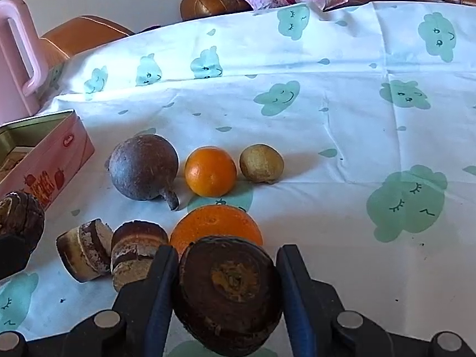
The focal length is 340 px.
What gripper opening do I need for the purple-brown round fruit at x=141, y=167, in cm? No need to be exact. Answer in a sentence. To fit around the purple-brown round fruit at x=141, y=167, the fingers should spread 5 centimeters.
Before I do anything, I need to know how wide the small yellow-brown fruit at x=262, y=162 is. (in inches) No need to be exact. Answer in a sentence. The real-world width of the small yellow-brown fruit at x=262, y=162 is close to 1 inch.
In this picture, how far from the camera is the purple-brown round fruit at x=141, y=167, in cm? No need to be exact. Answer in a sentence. The depth of the purple-brown round fruit at x=141, y=167 is 22 centimeters.
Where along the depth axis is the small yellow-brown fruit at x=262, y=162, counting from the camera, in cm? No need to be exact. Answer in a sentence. Looking through the camera, the small yellow-brown fruit at x=262, y=162 is about 22 centimeters away.
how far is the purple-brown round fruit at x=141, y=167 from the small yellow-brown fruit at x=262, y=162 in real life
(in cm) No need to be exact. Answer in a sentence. The 3D distance between the small yellow-brown fruit at x=262, y=162 and the purple-brown round fruit at x=141, y=167 comes to 8 centimeters.
